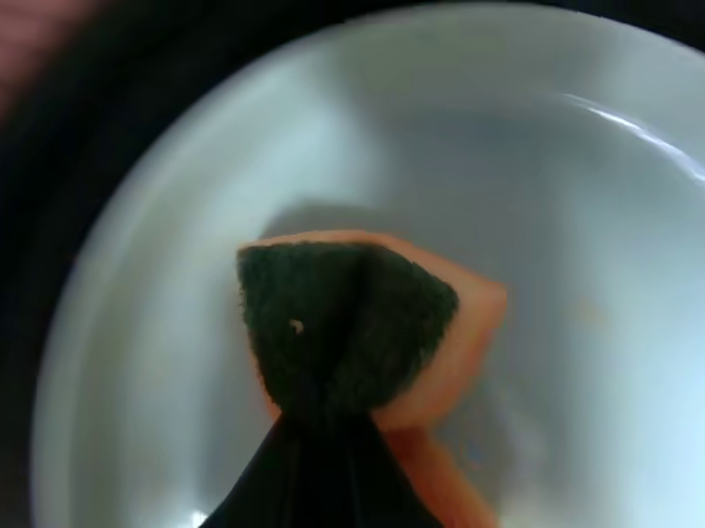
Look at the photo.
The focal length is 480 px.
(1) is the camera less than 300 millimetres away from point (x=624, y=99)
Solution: yes
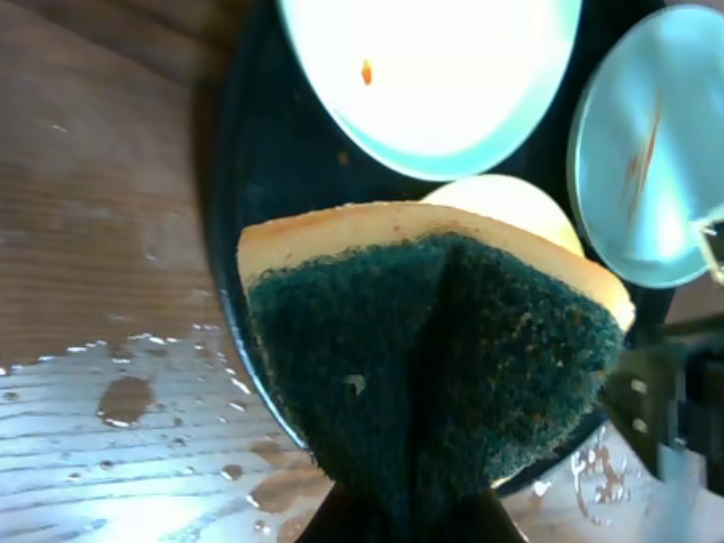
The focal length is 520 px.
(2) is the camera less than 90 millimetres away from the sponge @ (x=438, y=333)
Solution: yes
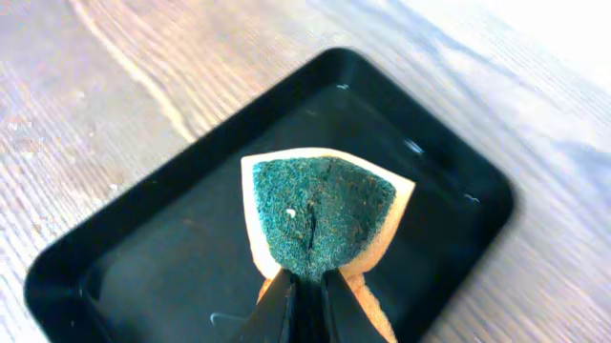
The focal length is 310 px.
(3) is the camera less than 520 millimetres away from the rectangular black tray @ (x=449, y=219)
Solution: yes
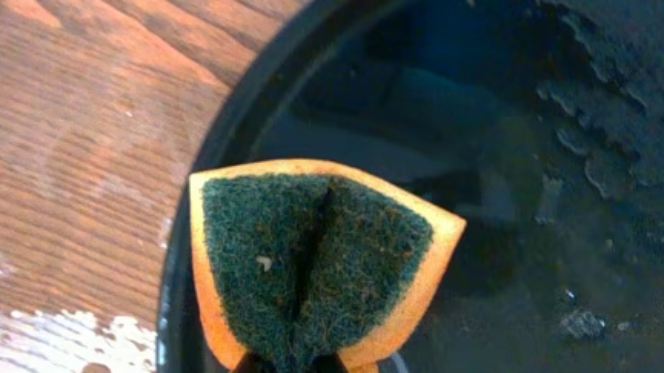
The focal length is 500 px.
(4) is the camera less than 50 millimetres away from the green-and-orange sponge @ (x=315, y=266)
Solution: no
